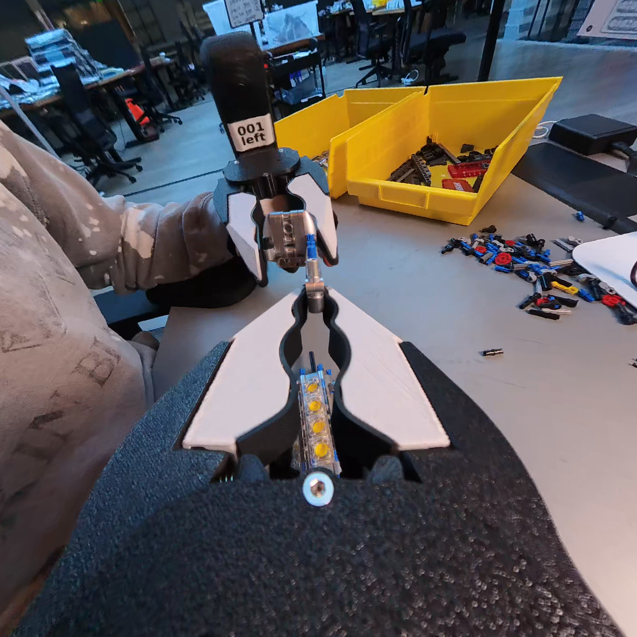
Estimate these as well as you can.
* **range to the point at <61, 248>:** 26 cm
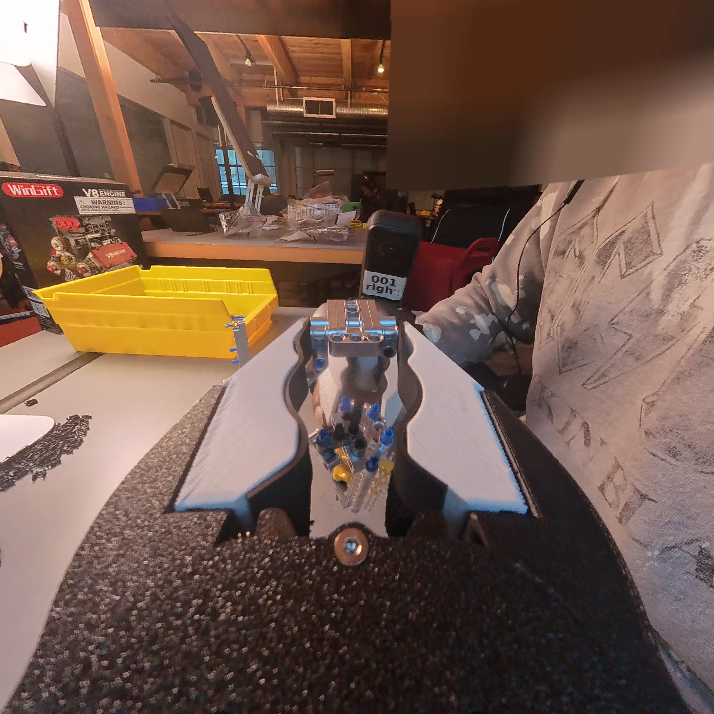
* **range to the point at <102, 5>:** 280 cm
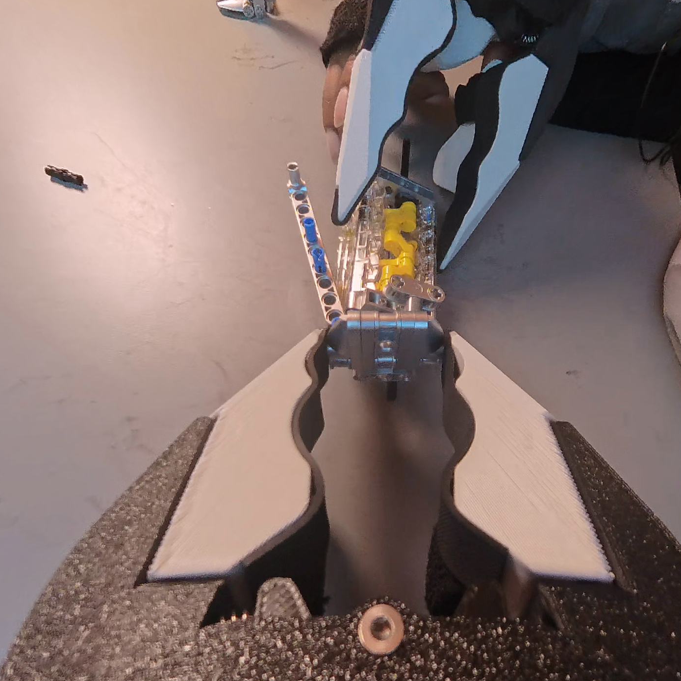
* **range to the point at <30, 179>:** 22 cm
